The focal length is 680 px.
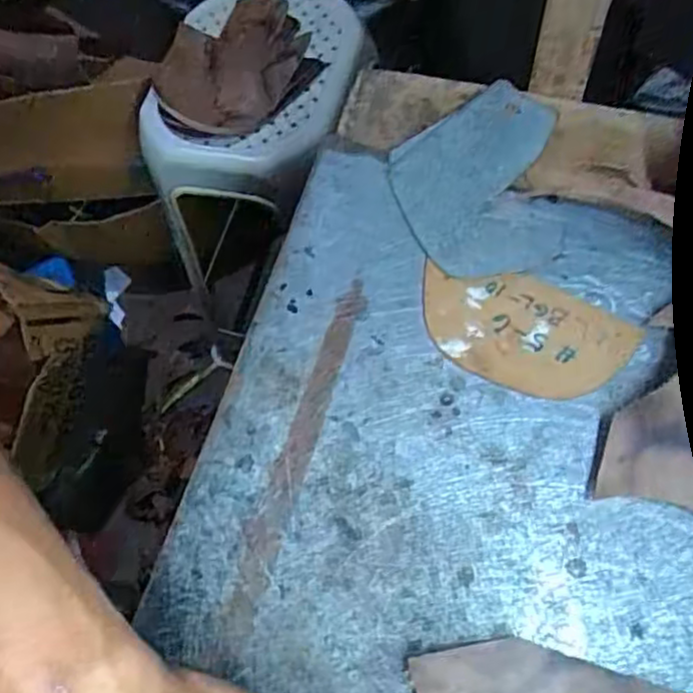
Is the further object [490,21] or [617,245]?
[490,21]

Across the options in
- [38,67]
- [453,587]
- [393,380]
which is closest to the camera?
[453,587]

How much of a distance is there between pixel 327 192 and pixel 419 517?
220 mm

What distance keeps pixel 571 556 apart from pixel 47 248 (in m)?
1.287

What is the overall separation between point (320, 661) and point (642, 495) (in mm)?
189

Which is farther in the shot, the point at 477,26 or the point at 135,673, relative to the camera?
the point at 477,26

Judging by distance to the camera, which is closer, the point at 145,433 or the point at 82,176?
the point at 82,176

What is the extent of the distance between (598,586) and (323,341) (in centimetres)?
20.1

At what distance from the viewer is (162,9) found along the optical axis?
1.179 meters

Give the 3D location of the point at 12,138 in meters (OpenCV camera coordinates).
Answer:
(-0.575, -0.358, 1.171)

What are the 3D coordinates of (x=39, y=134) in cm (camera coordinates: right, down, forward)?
(-51.9, -35.8, 114.9)

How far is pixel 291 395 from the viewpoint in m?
0.399

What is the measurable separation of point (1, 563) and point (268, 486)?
168mm

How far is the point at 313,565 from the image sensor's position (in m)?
0.363

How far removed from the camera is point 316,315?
419 mm

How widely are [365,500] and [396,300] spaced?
0.403ft

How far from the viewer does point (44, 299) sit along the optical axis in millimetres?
1124

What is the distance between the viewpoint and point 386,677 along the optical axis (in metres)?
0.340

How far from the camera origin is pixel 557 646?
340 millimetres

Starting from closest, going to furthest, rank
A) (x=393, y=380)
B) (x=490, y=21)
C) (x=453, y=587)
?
(x=453, y=587) → (x=393, y=380) → (x=490, y=21)

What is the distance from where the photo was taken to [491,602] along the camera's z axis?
0.351 m

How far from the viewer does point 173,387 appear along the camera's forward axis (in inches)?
54.76

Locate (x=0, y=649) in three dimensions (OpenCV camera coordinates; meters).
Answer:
(-0.113, 0.099, 0.223)
